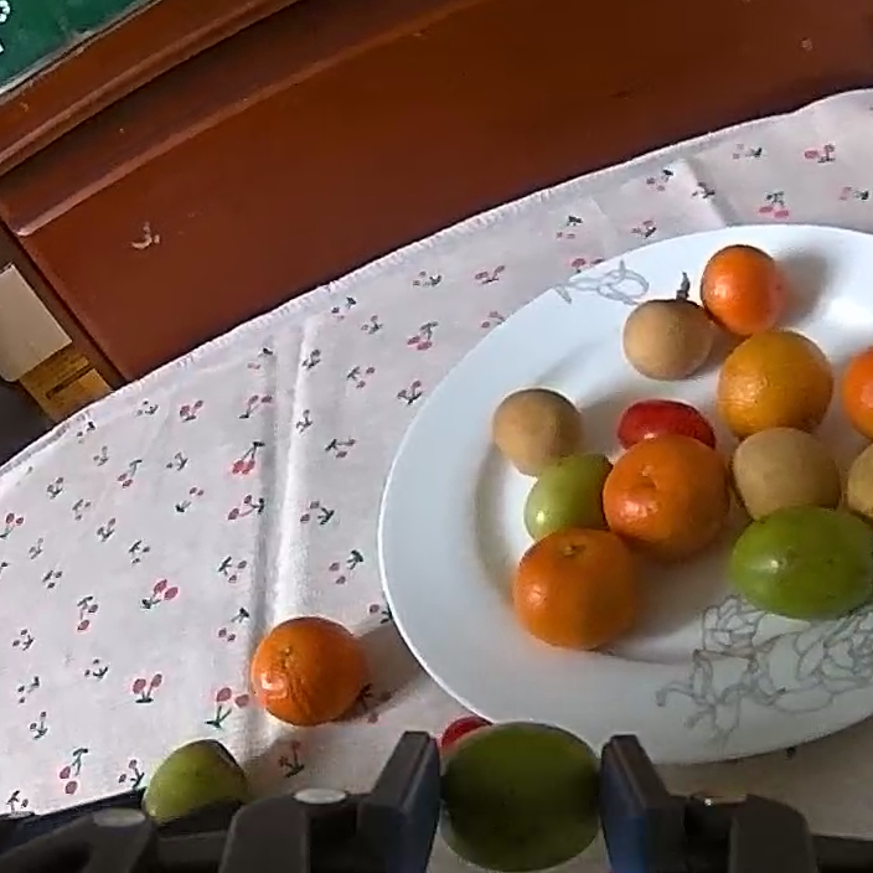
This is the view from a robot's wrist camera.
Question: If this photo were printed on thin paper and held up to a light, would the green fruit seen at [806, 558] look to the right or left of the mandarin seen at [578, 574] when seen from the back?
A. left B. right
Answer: A

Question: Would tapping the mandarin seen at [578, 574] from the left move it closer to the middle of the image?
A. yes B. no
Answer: B

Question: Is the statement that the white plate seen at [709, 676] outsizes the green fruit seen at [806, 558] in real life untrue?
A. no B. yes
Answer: A

